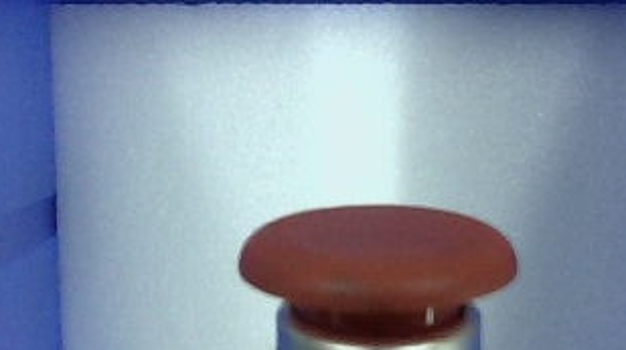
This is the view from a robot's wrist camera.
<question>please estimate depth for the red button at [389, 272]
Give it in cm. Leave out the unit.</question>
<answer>12.9</answer>
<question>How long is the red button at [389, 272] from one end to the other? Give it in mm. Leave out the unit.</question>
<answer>40</answer>
